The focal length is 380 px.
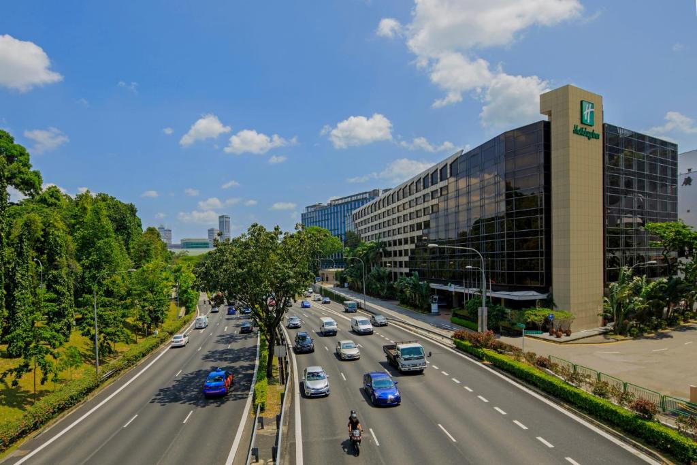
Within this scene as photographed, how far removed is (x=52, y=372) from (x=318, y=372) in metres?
18.9

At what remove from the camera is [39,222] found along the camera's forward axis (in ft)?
120

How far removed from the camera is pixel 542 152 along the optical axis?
47094mm

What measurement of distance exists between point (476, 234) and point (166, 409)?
4571 centimetres

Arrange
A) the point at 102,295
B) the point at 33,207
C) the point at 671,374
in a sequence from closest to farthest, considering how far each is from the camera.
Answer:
the point at 671,374 < the point at 102,295 < the point at 33,207

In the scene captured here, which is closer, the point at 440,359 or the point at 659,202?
the point at 440,359

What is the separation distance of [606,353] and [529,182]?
21.4 metres

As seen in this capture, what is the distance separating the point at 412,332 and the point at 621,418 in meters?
28.9

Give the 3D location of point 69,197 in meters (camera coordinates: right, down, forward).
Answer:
(-57.67, -7.16, 78.94)

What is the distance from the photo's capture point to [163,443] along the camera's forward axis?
2036 cm

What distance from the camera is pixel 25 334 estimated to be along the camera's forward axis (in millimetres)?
26609

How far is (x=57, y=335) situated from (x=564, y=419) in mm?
34471

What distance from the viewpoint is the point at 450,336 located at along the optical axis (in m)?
43.3

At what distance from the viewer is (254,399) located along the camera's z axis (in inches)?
965

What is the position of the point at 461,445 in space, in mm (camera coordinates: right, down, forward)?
(5320, 10061, 18062)

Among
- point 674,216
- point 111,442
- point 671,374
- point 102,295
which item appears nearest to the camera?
point 111,442

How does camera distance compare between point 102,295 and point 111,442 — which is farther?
point 102,295

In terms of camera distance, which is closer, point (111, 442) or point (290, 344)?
point (111, 442)

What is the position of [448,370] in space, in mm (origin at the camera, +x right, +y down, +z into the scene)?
(7948, 10939, 30281)

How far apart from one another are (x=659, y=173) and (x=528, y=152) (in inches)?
913

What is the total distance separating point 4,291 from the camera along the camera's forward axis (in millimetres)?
26656

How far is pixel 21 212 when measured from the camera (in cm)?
4722

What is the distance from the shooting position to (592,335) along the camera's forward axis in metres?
43.8
